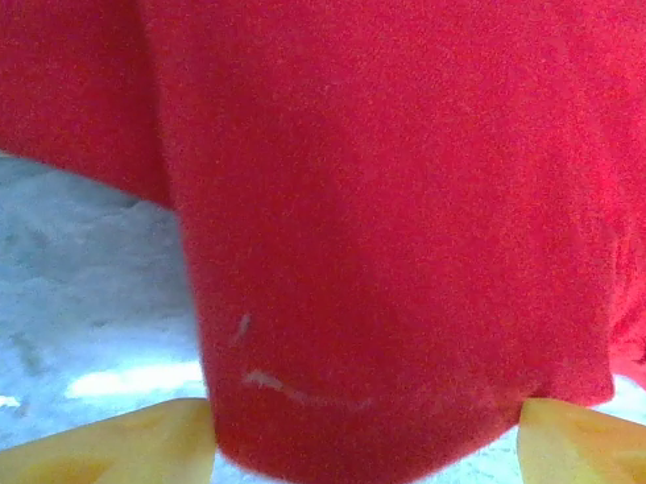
The red t-shirt near (392, 180) — depth, in cm? -> 10.1
What's the camera's distance to the surface at (423, 462), in cm? -> 10.5
Would you say the surface at (512, 166) sits under 19 cm away from the camera? -> Yes.
What depth does the camera see the surface at (427, 227) at, in cm? -> 10.4
From where this photo was taken, how far away is the surface at (157, 330), in cm? -> 11.7
What depth would a depth sensor at the camera report for the surface at (526, 98), in cm? -> 11.2
